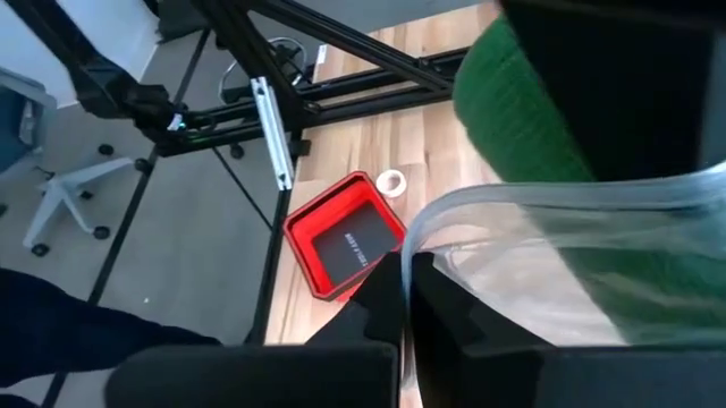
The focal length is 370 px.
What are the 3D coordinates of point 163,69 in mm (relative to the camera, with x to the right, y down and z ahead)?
(-1454, -967, 2566)

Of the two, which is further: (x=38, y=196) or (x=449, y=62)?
(x=38, y=196)

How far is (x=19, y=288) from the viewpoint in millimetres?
697

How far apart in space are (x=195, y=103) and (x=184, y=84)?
0.273 metres

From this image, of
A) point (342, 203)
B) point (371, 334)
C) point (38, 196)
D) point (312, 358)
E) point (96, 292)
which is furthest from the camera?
point (38, 196)

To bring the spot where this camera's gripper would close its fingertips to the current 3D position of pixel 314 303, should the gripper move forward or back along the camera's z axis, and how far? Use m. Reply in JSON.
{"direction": "forward", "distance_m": 0.309}

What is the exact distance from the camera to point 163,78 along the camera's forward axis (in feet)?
8.199

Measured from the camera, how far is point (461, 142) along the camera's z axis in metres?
0.459

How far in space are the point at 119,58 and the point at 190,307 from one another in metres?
2.044

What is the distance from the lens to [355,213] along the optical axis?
44.2 centimetres

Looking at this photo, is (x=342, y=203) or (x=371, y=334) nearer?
(x=371, y=334)

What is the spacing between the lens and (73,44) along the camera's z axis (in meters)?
0.451

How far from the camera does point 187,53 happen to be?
256.8cm

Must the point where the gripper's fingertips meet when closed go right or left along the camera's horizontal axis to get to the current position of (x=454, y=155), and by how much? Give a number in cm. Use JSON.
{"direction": "right", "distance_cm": 9.3}

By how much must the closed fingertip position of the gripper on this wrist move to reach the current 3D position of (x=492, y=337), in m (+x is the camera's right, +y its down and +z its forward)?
(0.010, 0.003, -0.049)

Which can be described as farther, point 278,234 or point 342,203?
point 278,234

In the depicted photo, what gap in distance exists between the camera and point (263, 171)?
1598mm

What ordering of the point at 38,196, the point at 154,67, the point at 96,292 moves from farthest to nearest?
the point at 154,67, the point at 38,196, the point at 96,292

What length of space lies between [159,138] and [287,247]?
0.340m

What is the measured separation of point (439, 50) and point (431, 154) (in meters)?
0.187

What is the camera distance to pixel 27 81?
5.142 ft

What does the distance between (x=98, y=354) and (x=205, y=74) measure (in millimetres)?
1957

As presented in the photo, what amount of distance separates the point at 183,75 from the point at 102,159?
74.8 cm

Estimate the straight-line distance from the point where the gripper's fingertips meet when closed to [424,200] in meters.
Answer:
0.333

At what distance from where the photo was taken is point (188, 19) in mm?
1340

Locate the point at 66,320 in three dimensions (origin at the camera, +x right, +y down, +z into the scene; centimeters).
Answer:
(-64.3, 24.0, 76.8)

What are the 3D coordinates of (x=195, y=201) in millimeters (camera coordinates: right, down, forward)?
(-809, -25, 1697)
